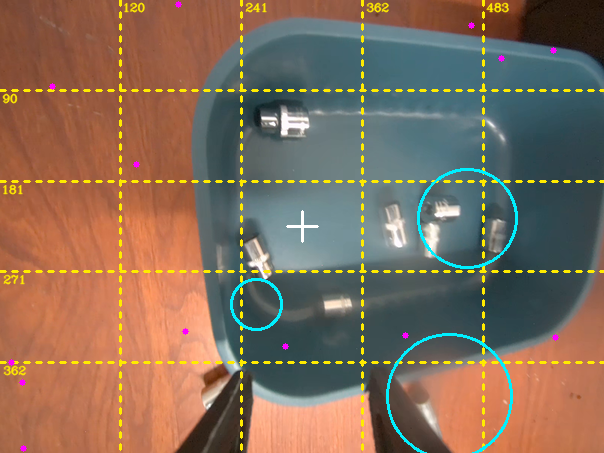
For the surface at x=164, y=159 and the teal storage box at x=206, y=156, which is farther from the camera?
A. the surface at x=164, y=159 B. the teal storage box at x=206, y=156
A. the surface at x=164, y=159
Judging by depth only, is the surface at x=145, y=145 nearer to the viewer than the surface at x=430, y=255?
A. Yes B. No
A. Yes
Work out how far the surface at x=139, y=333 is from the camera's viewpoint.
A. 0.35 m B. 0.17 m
B. 0.17 m
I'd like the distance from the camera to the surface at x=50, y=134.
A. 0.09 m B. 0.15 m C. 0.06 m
B. 0.15 m
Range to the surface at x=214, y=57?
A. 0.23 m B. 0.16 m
B. 0.16 m
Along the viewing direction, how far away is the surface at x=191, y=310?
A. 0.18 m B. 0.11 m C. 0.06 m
A. 0.18 m
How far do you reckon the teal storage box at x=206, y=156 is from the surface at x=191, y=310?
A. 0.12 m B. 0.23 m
A. 0.12 m
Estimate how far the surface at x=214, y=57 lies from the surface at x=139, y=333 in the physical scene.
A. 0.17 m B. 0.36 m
A. 0.17 m
